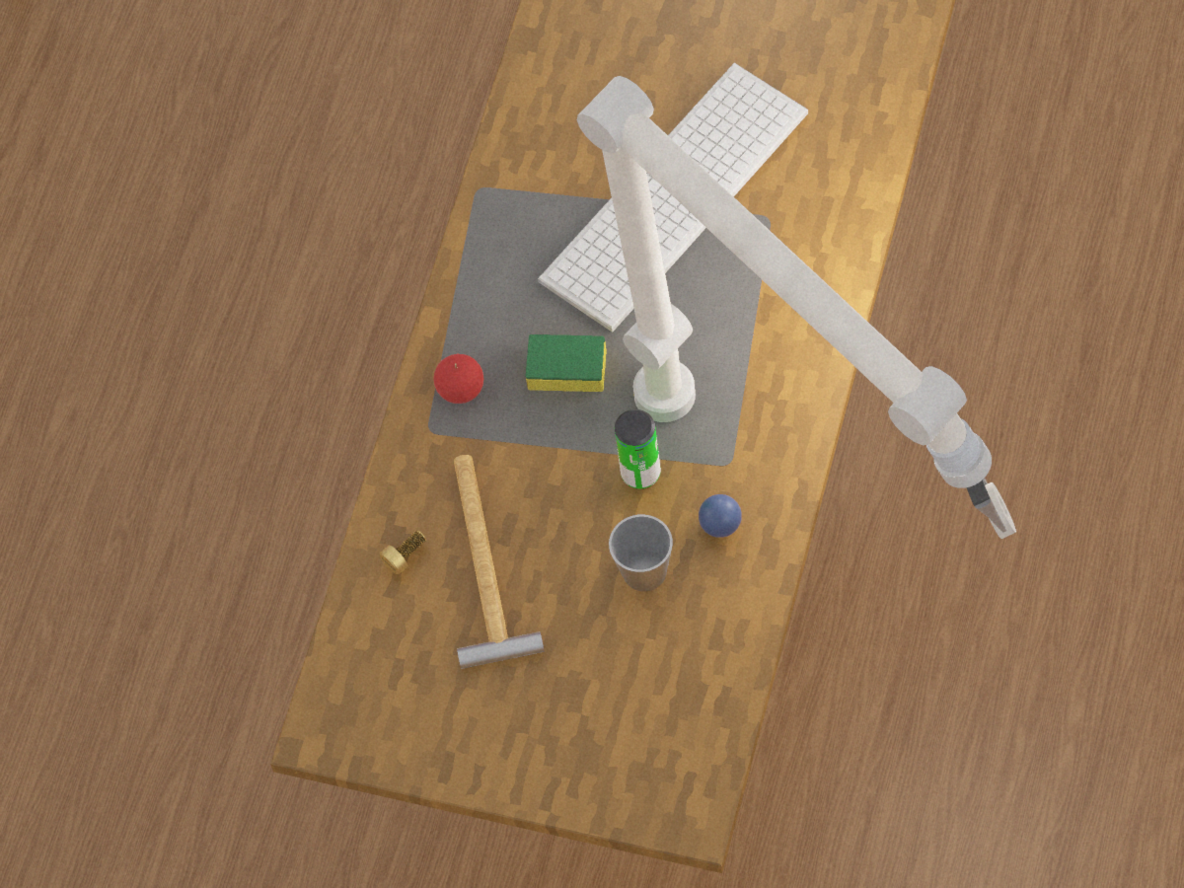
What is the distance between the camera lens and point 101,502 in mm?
6020

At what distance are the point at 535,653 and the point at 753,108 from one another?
869mm

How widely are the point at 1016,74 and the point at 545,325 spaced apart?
1.457 m

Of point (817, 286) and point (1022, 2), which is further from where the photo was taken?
point (1022, 2)

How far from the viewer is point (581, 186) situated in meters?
5.212

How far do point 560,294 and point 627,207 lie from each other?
542 mm

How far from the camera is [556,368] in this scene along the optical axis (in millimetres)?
5040

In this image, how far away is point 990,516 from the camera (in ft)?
14.691

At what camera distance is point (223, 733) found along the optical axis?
582.0 cm

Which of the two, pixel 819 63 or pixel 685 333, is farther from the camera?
pixel 819 63

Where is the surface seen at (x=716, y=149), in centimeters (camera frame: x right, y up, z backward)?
(17.2, 40.7, -520.4)

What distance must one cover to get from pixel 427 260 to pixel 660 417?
1.247 meters

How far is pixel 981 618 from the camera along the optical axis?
5.818 meters

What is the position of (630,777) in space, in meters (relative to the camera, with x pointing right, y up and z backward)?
(0.050, -0.426, -4.803)

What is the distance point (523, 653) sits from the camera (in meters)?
4.876

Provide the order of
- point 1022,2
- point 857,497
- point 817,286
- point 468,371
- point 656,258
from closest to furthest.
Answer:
point 817,286
point 656,258
point 468,371
point 857,497
point 1022,2

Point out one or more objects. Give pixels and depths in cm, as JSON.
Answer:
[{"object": "keyboard", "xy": [721, 147], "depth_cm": 520.9}, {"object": "bolt", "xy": [402, 553], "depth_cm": 494.4}]

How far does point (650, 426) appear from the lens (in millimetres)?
4881
